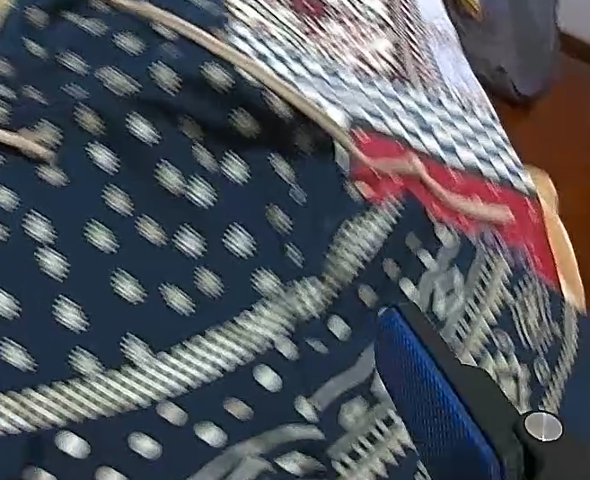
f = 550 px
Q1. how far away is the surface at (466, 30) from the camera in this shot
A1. 1322 millimeters

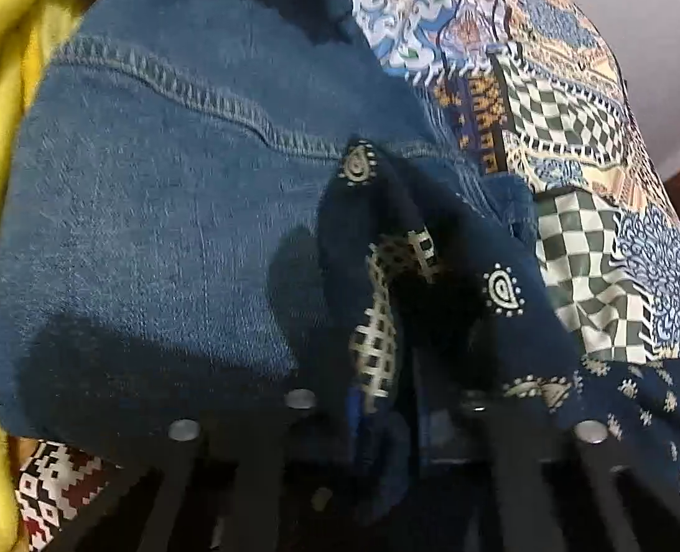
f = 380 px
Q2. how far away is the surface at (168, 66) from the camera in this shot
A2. 123 millimeters

